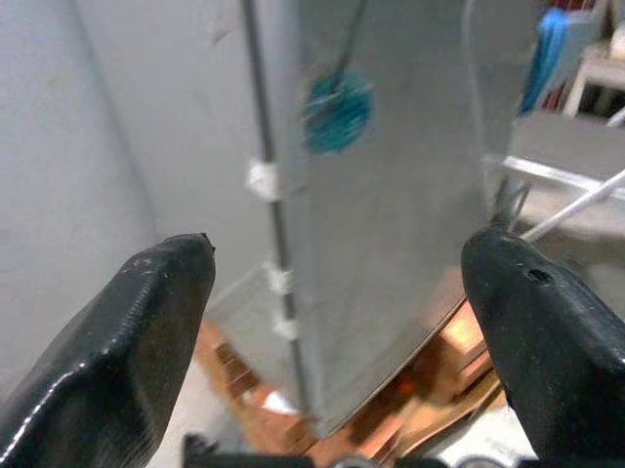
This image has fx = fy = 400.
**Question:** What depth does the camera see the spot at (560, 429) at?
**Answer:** Roughly 6.6 cm from the viewpoint.

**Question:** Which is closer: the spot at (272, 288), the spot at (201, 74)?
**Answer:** That's the spot at (201, 74).

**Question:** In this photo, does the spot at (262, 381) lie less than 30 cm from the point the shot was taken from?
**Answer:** Nope

